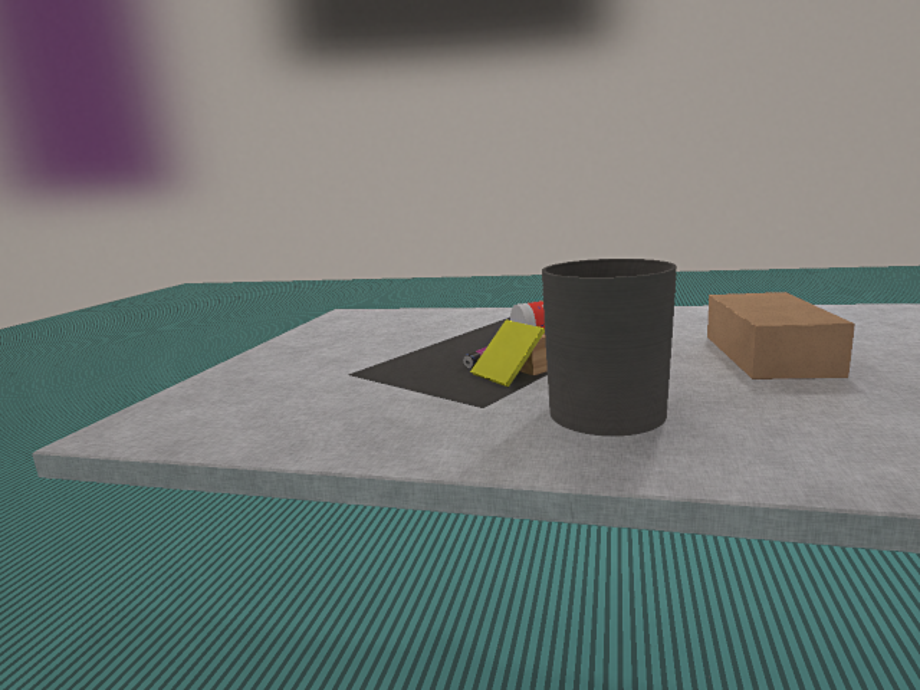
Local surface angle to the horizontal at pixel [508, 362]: 42 deg
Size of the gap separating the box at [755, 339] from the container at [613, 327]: 131 mm
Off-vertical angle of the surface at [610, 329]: 2 deg
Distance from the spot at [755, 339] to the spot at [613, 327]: 233 mm
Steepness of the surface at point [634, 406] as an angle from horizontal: 88 deg
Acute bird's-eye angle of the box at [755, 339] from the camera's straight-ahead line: 9 deg
